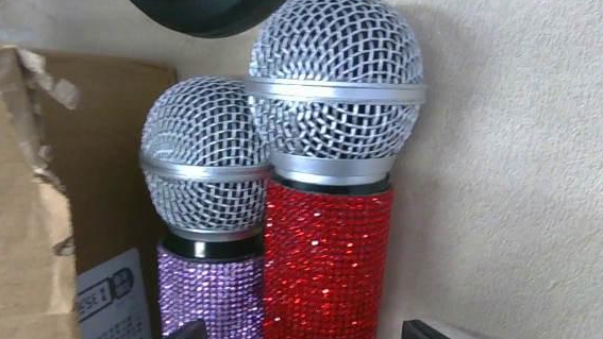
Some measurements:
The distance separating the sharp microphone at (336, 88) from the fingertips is 3.0 inches.
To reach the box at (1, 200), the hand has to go left.
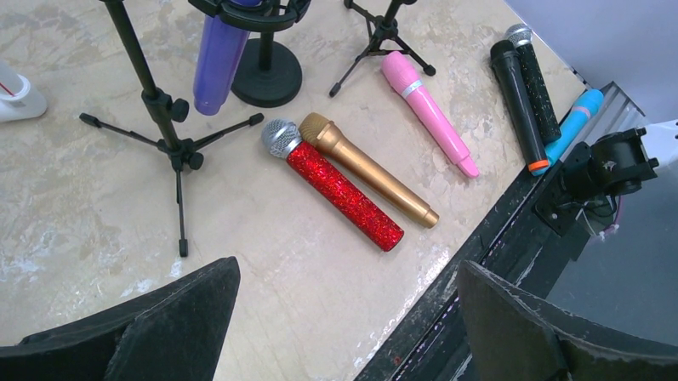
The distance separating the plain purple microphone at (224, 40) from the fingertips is 8.9 inches.
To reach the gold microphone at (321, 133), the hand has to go left.
